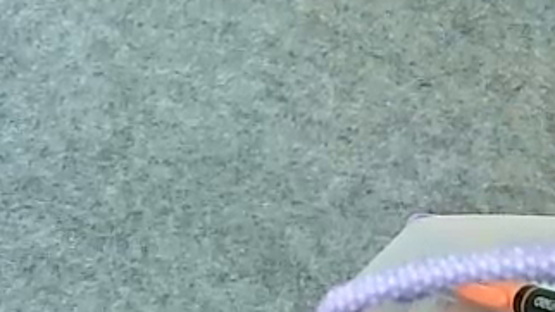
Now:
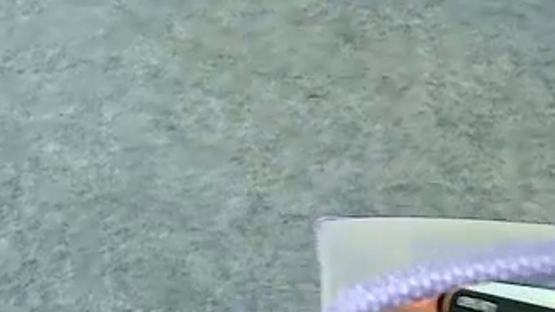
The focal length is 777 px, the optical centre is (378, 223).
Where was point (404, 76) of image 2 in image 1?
[517, 76]
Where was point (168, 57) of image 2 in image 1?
[284, 28]
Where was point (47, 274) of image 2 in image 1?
[149, 227]
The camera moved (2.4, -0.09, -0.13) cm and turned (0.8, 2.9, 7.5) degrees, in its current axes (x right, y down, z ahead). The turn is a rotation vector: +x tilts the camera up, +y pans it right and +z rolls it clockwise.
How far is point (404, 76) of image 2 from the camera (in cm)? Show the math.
Match in image 1: (517, 76)
Lens distortion: small
With the camera's turn undone = (517, 76) rotated by (-0.8, -2.9, -7.5) degrees = (457, 74)
Parallax in x = 457 - 404 = 53 px
Pixels from centre = 457 - 378 = 79 px
Depth = (focal length * move right - pixels from centre * move ahead) / parallax = (777 * 2.4 - 79 * (-0.13)) / 53 = (1864.8 - (-10.27)) / 53 = 1875.07 / 53 = 35.4 cm
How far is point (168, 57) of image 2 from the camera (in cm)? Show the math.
Match in image 1: (284, 28)
Lens distortion: small
With the camera's turn undone = (284, 28) rotated by (-0.8, -2.9, -7.5) degrees = (220, 54)
Parallax in x = 220 - 168 = 52 px
Pixels from centre = 220 - 378 = -158 px
Depth = (focal length * move right - pixels from centre * move ahead) / parallax = (777 * 2.4 - (-158) * (-0.13)) / 52 = (1864.8 - 20.54) / 52 = 1844.26 / 52 = 35.5 cm
